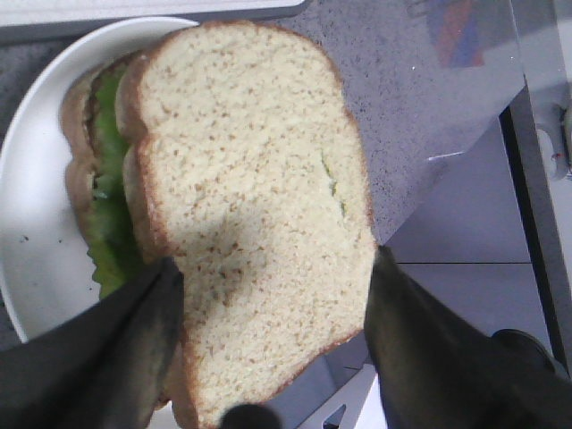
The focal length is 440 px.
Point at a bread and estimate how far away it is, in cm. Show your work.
Position in the image: (245, 176)
Opposite edges: (198, 27), (304, 366)
Size in pixels = √((304 − 198)² + (366 − 27)²) = 355 px
Real size ≈ 13.7 cm
Depth = focal length × real size ÷ size in pixels = 440 × 13.7 ÷ 355 = 17.0 cm
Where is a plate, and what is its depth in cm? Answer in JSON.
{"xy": [46, 267], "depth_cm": 16.4}
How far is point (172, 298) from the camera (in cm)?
10.8
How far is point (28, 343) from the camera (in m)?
0.073
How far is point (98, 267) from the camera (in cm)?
16.5
